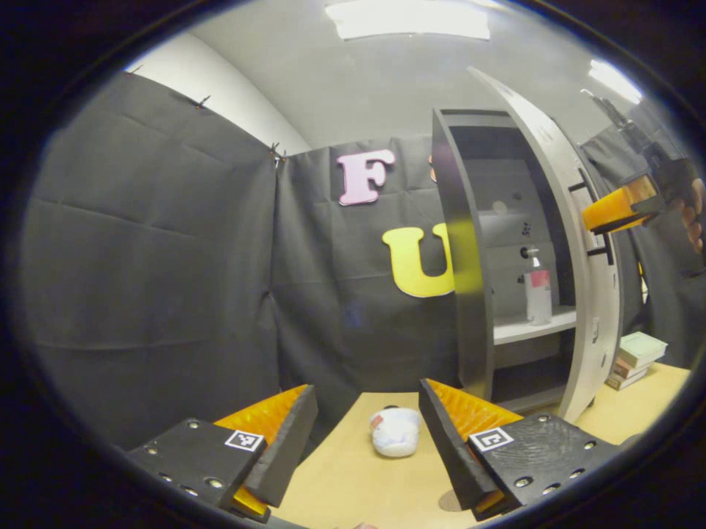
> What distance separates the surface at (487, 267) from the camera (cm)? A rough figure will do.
40 cm
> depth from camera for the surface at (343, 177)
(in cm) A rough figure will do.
115 cm
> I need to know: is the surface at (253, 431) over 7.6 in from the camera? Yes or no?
No
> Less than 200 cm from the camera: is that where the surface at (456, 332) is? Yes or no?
Yes
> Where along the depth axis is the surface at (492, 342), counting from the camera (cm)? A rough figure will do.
38 cm
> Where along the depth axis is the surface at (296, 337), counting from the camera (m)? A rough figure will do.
1.01 m
